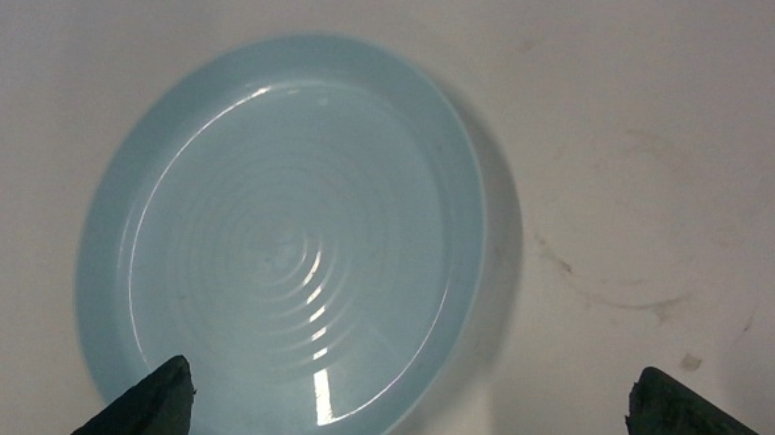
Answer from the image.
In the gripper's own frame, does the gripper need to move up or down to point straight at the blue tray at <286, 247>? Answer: down
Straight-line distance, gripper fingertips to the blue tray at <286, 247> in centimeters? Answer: 13.0 centimetres
